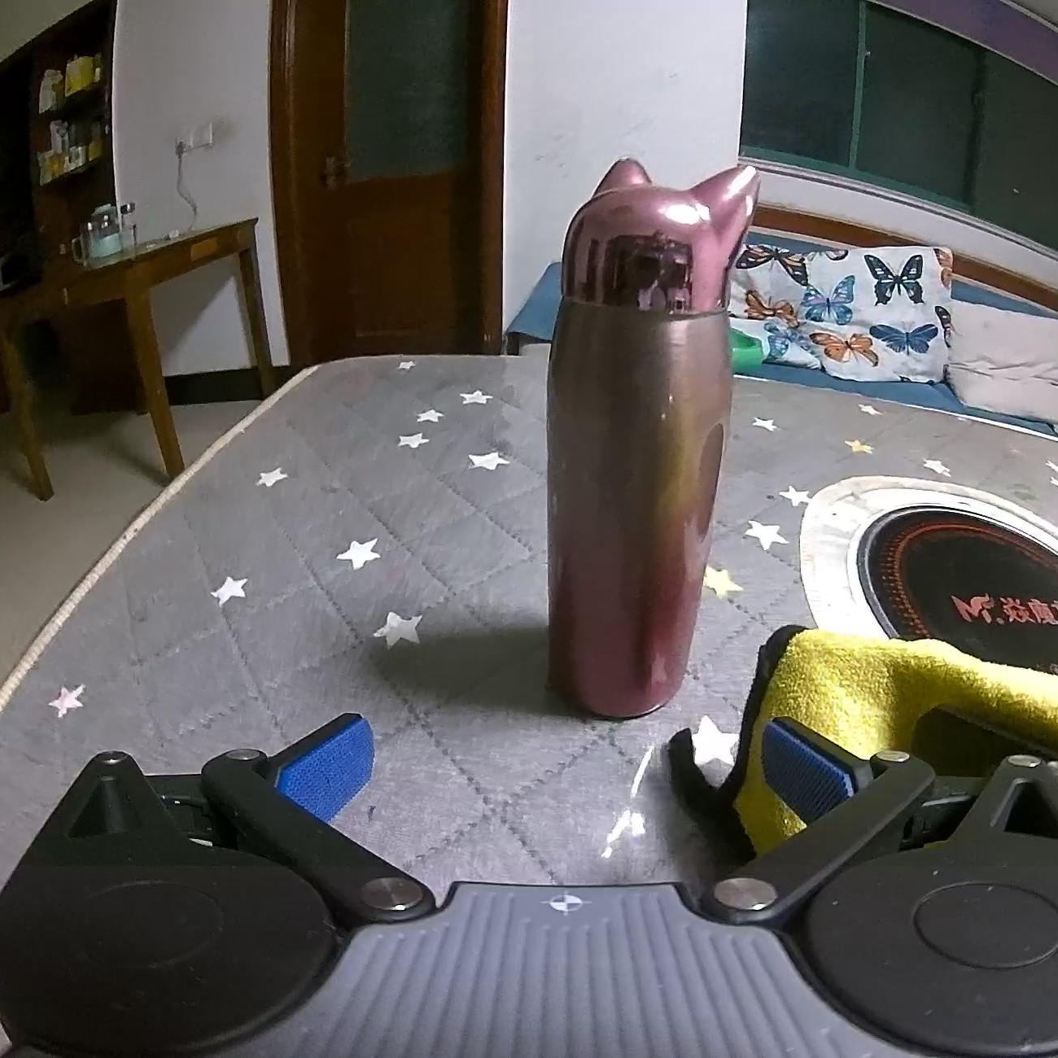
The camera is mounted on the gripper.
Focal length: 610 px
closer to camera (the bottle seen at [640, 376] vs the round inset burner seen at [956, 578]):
the bottle
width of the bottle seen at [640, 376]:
5 centimetres
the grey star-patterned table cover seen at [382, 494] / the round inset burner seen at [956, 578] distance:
37 centimetres
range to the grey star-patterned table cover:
37 centimetres
